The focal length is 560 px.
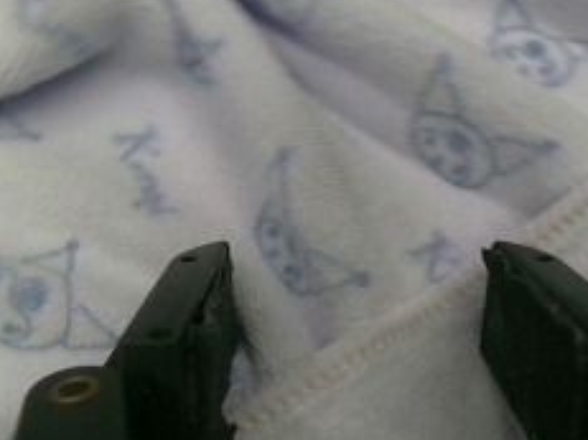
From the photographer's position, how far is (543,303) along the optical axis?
0.255 feet

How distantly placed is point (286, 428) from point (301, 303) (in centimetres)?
2.5

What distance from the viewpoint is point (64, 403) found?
6.4 cm

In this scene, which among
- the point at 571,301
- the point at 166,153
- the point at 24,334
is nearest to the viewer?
the point at 571,301

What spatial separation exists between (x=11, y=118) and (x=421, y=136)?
0.094 metres

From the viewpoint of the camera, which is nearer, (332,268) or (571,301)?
(571,301)

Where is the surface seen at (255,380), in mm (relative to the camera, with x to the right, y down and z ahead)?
(-7, 29, 98)

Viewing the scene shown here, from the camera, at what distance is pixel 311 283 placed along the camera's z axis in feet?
0.355

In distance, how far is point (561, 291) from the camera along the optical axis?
7.8 cm

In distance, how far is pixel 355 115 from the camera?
13.0 centimetres

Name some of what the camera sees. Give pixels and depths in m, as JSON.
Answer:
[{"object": "towel", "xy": [90, 95], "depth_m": 0.134}]

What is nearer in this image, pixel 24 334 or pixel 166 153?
pixel 24 334

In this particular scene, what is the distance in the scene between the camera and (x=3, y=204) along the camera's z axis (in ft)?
0.376

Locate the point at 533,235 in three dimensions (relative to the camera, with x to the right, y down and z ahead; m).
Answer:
(0.045, 0.003, 0.103)

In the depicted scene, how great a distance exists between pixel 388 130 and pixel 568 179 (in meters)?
0.040

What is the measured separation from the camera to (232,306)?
100 mm

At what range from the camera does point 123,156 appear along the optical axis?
124 millimetres

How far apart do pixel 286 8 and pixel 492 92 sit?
0.052m
